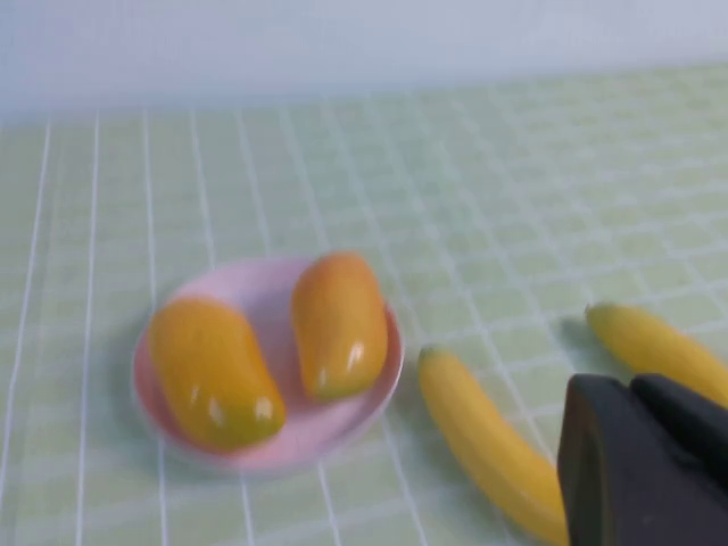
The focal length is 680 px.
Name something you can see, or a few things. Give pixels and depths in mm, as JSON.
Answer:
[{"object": "plate", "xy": [278, 449], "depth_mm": 438}, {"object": "bananas", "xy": [482, 438], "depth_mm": 409}]

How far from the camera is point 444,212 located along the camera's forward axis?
62.7 cm

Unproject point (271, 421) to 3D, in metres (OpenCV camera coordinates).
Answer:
(-0.053, 0.084, 0.415)

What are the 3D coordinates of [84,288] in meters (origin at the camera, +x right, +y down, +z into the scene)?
(-0.223, 0.005, 0.560)

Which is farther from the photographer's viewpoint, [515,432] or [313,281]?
[313,281]

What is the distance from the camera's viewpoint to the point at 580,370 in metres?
0.487

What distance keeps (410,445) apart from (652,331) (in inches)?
7.20

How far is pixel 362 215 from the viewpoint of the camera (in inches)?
24.59

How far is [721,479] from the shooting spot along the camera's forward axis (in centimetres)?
8.0

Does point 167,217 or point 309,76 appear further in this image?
point 309,76

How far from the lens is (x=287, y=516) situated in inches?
16.11

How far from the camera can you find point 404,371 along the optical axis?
48.9 cm

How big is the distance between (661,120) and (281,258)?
452mm

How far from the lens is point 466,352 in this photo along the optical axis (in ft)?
1.648

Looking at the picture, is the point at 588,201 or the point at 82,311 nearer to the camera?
the point at 82,311

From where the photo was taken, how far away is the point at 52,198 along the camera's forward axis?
652 mm

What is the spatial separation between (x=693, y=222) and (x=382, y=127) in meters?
0.317

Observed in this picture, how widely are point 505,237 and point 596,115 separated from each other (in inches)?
9.46
